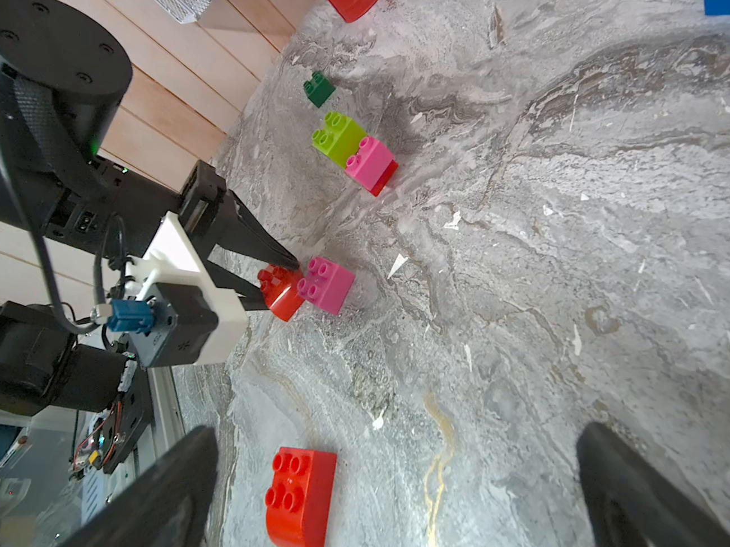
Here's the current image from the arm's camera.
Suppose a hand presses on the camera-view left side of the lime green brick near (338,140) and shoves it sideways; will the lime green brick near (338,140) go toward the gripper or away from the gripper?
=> Toward the gripper
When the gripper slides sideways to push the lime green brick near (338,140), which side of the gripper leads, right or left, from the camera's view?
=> Left
